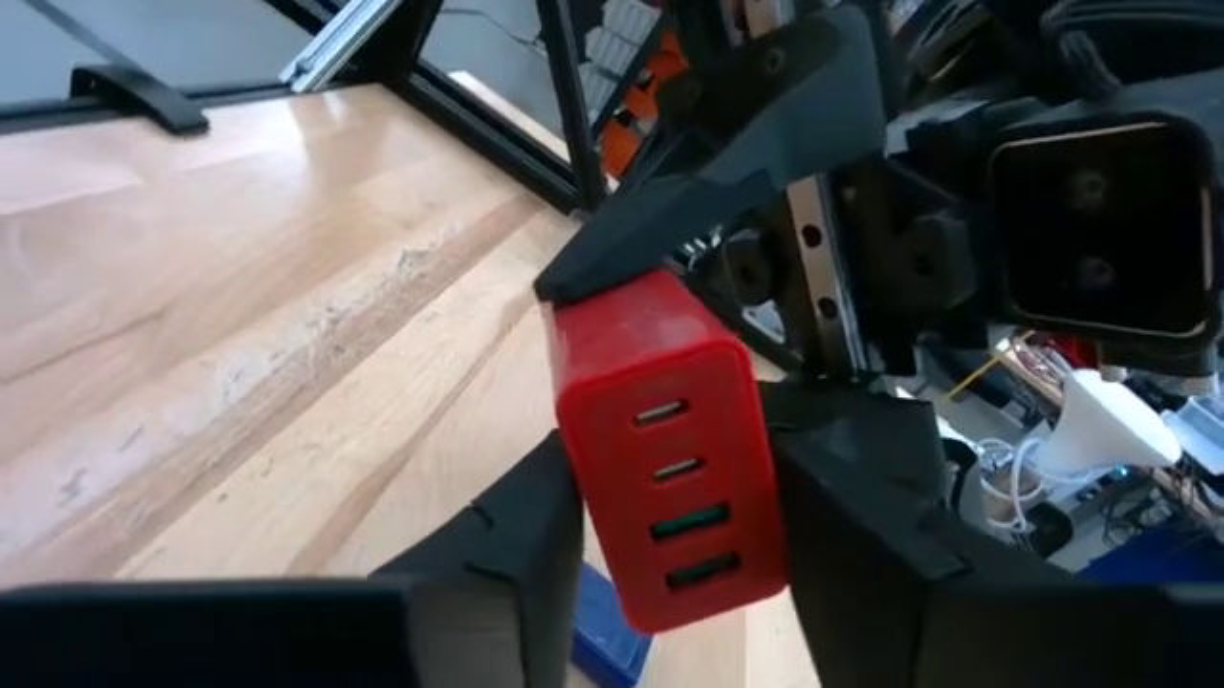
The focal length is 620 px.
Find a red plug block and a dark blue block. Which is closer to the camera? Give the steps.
Red plug block: pixel (660, 421), depth ≈ 8.4 cm
Dark blue block: pixel (609, 650), depth ≈ 23.5 cm
Depths: 8.4 < 23.5
Closer to the camera: red plug block
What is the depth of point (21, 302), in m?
0.219
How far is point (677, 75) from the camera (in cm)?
15.7
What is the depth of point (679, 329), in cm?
8.8
